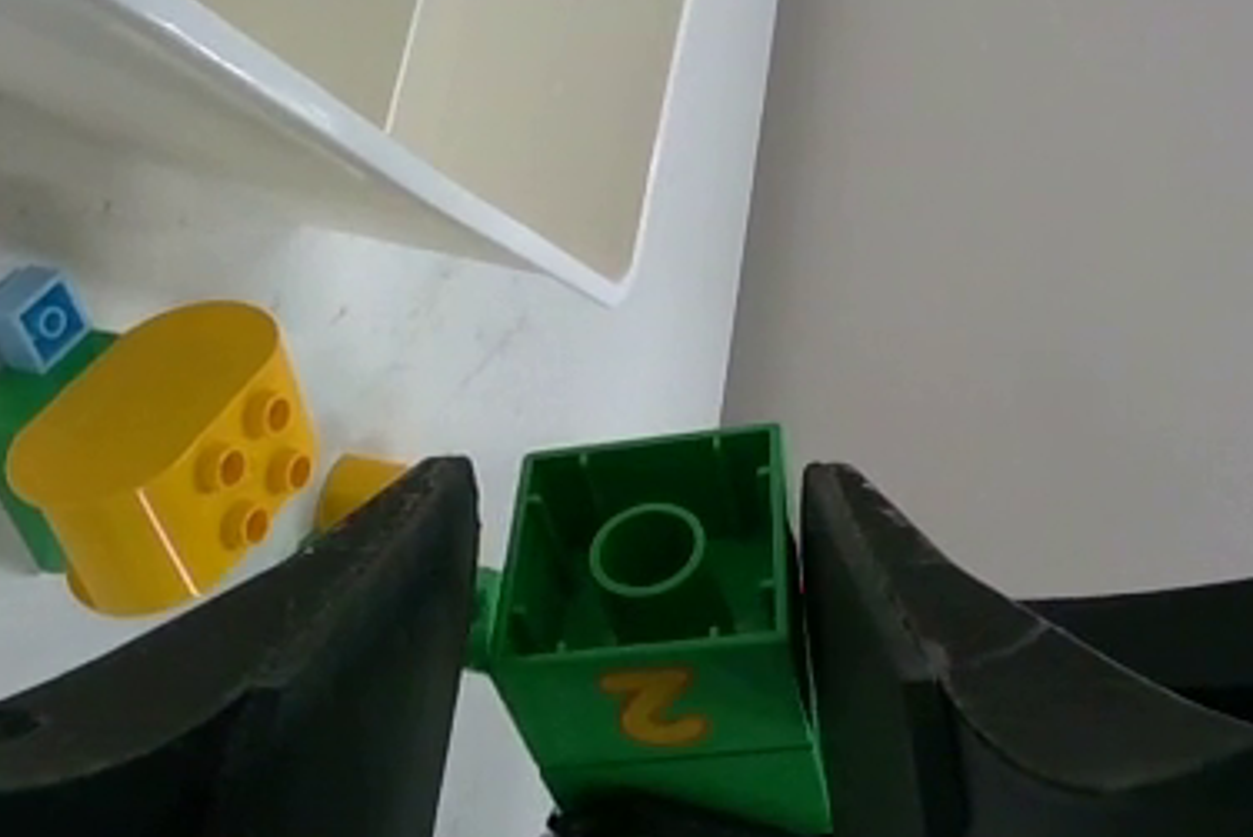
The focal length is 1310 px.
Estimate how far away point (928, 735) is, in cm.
7.4
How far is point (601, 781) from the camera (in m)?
0.15
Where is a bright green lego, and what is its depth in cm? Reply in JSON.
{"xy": [644, 635], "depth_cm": 14.1}
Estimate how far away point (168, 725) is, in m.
0.07
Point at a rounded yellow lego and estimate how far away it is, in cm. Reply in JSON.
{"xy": [161, 461], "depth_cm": 24.3}
